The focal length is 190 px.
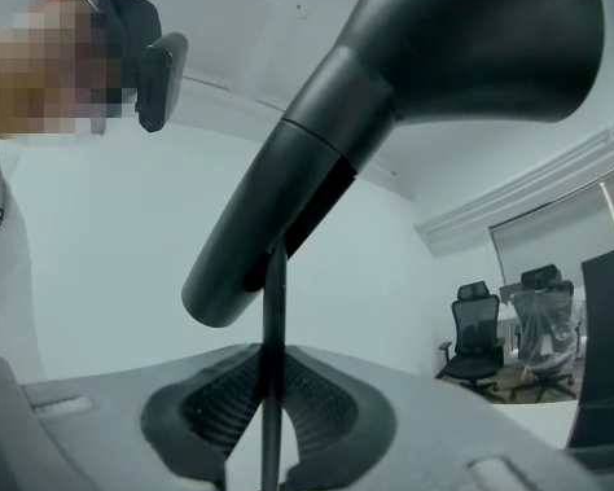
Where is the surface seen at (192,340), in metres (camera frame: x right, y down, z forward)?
(-0.515, 0.445, 0.747)

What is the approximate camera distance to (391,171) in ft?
10.49

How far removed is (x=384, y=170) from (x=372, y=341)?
8.465 ft

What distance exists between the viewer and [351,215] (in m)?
1.79

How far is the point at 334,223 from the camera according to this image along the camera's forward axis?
1607 mm

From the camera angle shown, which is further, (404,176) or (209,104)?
(404,176)

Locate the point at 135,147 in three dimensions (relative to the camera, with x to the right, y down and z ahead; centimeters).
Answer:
(-98.4, -60.4, 81.0)

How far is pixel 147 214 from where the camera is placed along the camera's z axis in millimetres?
775

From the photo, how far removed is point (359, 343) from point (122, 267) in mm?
1558

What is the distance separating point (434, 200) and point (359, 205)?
163.1 centimetres

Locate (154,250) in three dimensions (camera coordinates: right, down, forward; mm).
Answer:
(-720, 23, 757)

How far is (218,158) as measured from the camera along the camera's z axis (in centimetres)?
114.2

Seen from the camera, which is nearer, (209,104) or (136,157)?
(136,157)

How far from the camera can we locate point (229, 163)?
118.7 cm

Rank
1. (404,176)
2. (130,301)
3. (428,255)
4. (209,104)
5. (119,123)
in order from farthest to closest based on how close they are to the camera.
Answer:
(404,176) → (428,255) → (209,104) → (119,123) → (130,301)

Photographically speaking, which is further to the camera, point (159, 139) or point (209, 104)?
point (209, 104)

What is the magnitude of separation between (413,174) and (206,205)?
3.16 meters

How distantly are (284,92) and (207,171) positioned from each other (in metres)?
1.64

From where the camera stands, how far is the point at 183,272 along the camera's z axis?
2.670 ft

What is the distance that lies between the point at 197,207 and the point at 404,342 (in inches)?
82.08

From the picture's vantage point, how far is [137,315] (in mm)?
630

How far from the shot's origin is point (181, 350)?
2.311ft

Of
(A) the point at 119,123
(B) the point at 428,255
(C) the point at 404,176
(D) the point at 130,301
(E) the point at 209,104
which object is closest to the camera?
(D) the point at 130,301
